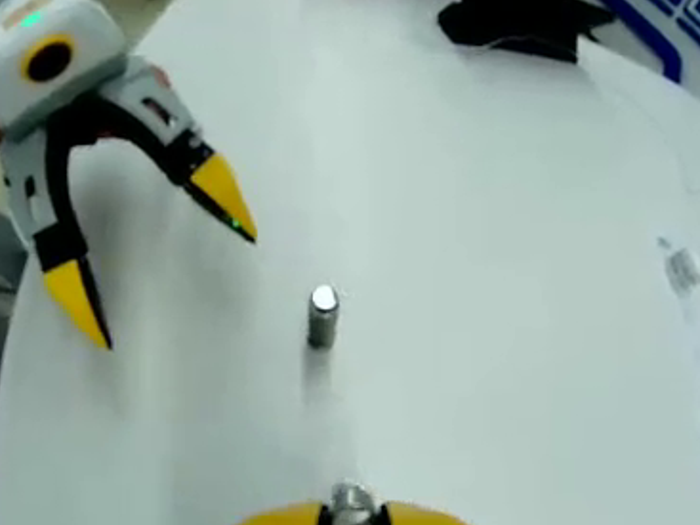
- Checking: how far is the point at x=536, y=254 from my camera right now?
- The point at x=536, y=254 sits 294 millimetres from the camera.
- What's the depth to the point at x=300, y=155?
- Looking through the camera, the point at x=300, y=155 is about 316 millimetres away.
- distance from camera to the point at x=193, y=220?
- The point at x=193, y=220 has a depth from the camera of 274 millimetres.
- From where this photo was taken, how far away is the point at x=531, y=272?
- From where the picture was taken, the point at x=531, y=272 is about 285 millimetres away.
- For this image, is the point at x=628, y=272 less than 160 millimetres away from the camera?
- no
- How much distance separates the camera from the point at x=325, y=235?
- In camera coordinates, the point at x=325, y=235 has a depth of 279 millimetres.
